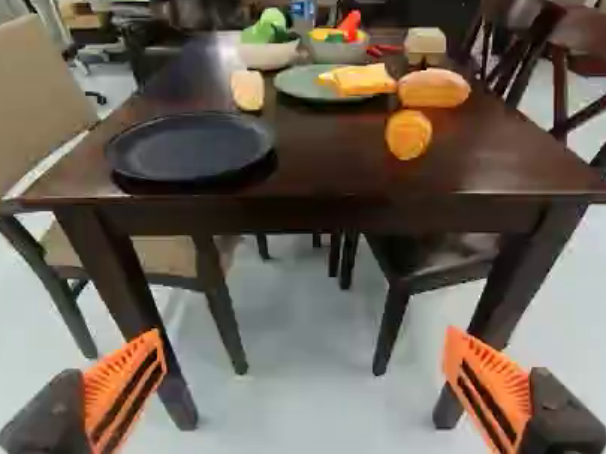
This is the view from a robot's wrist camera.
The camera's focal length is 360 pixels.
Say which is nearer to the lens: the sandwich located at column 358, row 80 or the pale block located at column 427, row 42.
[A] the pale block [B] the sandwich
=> B
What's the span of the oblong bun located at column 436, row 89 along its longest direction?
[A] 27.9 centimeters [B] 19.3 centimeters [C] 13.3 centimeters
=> C
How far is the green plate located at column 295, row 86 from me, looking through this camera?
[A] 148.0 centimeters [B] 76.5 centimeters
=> B
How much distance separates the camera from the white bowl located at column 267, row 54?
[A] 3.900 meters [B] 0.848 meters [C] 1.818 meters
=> B
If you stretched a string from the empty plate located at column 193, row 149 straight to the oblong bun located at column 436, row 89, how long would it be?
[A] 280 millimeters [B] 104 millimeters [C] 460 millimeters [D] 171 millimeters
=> C
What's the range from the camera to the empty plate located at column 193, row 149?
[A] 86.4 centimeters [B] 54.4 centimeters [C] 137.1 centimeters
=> B
